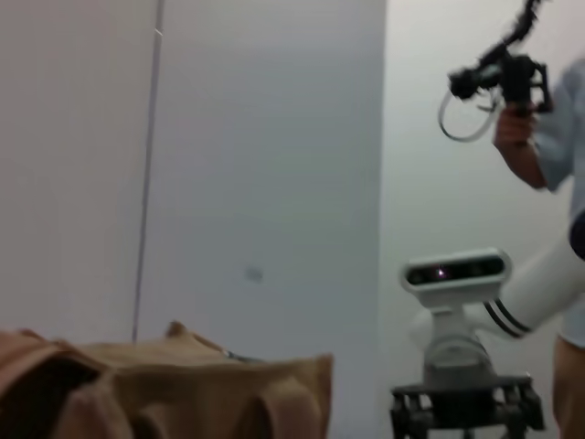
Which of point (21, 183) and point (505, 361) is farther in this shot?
point (505, 361)

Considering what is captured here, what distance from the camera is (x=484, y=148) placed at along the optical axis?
1870 mm

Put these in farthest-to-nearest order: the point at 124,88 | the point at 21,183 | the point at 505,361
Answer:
the point at 505,361 > the point at 124,88 > the point at 21,183

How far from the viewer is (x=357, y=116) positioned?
37.28 inches

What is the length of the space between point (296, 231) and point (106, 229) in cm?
31.3

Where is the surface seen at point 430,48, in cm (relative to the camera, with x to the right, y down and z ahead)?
(49.6, -59.4, 192.6)

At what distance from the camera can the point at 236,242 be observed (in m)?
0.972

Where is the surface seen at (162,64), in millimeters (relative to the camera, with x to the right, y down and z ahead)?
(-228, -290, 1030)

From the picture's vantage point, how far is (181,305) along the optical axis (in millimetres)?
977

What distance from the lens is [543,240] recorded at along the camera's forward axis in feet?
5.957

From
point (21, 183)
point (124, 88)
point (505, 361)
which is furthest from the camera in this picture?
point (505, 361)

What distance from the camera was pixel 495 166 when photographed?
1860 millimetres

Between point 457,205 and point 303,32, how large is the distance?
3.561 feet

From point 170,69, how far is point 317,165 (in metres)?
0.330

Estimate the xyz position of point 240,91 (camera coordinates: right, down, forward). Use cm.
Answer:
(-8.1, -23.3, 99.3)

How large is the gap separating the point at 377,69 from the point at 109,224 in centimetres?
51.7

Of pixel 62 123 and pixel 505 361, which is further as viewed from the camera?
pixel 505 361

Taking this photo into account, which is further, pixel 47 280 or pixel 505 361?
pixel 505 361

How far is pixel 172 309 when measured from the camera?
0.978 meters

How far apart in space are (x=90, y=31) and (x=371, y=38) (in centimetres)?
45.1

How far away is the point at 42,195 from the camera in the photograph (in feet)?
2.392

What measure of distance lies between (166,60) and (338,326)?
571 mm

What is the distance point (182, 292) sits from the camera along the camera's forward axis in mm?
979
